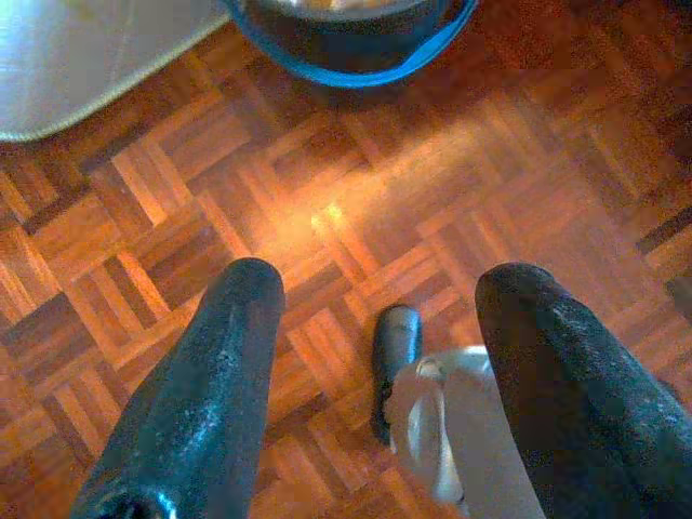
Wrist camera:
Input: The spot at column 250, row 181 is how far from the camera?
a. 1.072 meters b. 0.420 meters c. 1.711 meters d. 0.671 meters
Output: d
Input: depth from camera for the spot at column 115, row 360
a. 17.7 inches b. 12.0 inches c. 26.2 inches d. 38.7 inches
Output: c
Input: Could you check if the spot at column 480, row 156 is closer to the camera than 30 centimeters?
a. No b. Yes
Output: a
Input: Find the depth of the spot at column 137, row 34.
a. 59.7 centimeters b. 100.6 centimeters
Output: a
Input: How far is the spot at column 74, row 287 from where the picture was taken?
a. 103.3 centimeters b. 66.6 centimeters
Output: b
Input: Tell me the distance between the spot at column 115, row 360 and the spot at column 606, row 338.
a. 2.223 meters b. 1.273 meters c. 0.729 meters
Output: c
